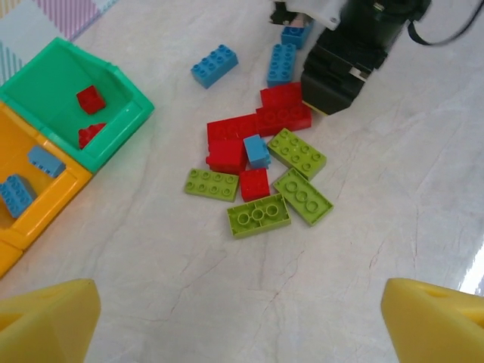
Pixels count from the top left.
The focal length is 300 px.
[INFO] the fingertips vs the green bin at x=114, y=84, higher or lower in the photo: lower
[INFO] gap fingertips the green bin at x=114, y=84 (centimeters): 39.7
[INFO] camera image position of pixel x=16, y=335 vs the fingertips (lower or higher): lower
